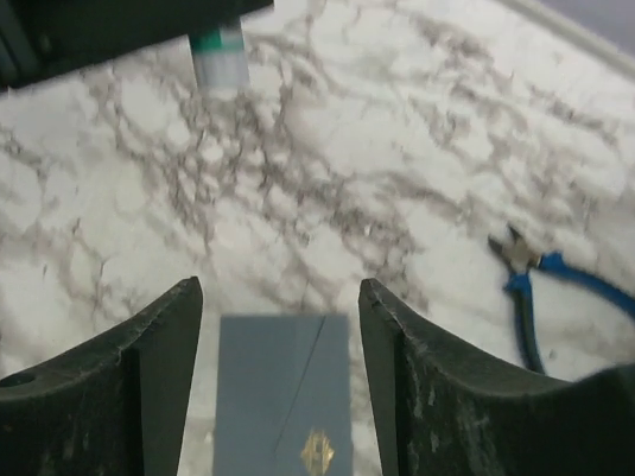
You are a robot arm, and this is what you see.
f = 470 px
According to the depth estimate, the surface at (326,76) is 49 centimeters from the camera.
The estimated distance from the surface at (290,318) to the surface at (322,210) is 11 centimeters.
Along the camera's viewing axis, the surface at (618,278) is 41 centimeters out.
